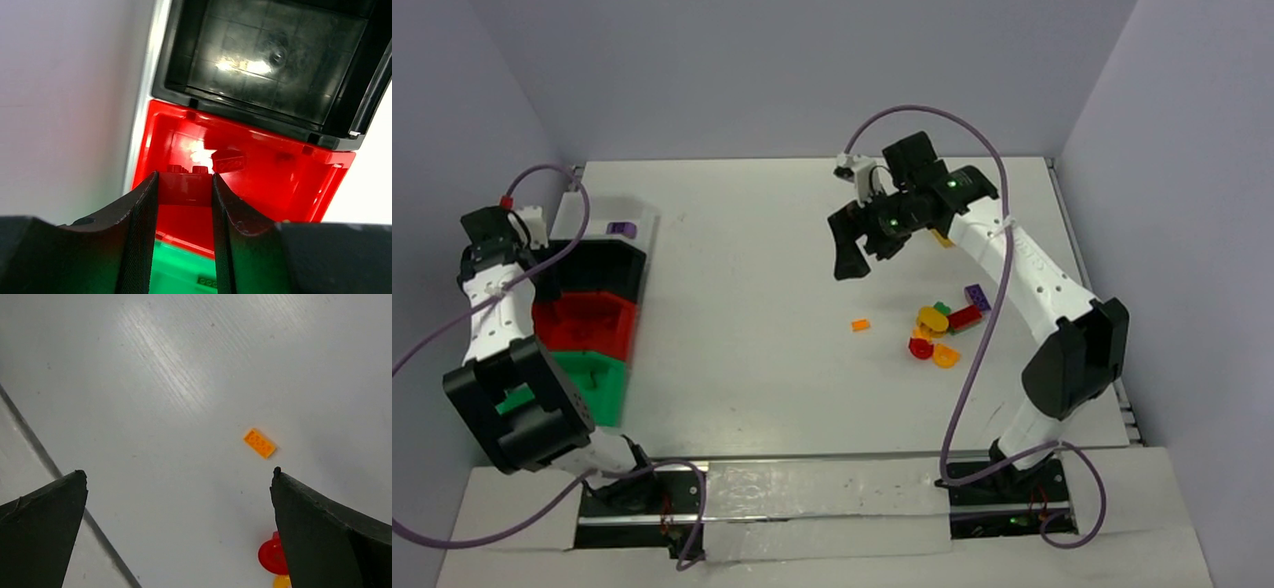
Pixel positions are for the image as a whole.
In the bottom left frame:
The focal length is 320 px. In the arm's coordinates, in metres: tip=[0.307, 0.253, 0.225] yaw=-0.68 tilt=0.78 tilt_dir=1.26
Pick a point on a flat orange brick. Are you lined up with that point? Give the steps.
Flat orange brick: at (258, 442)
Where the gripper would land if lowered straight down: (251, 426)
Offset right in the picture ≈ 0.010 m
Offset up in the picture ≈ -0.016 m
Picture right, in the arm's axes = (cos(yaw), sin(yaw)) = (cos(-0.68), sin(-0.68)) = (0.778, -0.629)
Picture up, in the arm's axes = (-sin(yaw), cos(yaw)) = (0.629, 0.778)
Move = offset right × picture right + offset up × picture up = 0.010 × (0.778, -0.629) + (-0.016) × (0.629, 0.778) = (-0.002, -0.019) m
New position = tip + move = (0.307, 0.253) + (-0.002, -0.019) = (0.305, 0.234) m
Distance to move = √((-0.002)² + (-0.019)²) = 0.019 m
Lined up (within 0.02 m)? 0.019 < 0.02, so yes
